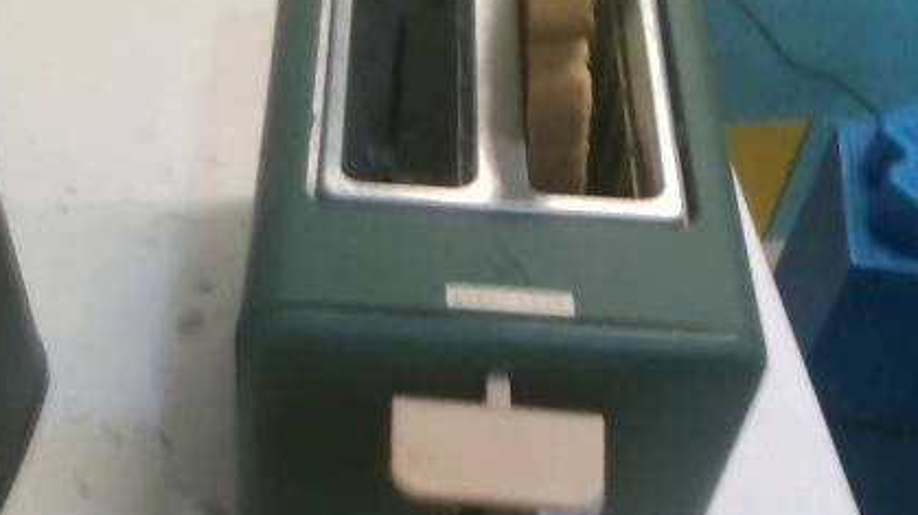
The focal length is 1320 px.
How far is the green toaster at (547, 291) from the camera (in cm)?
31.6
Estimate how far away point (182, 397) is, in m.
0.491
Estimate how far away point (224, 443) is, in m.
0.478
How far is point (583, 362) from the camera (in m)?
0.311
